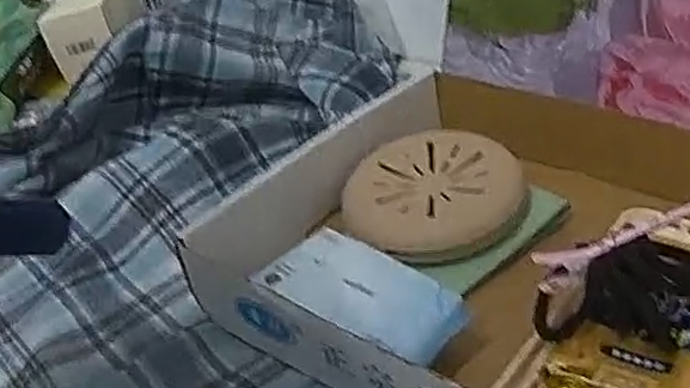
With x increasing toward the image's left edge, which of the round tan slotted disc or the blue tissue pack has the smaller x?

the round tan slotted disc

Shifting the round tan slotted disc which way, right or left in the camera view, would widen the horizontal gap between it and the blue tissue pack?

right

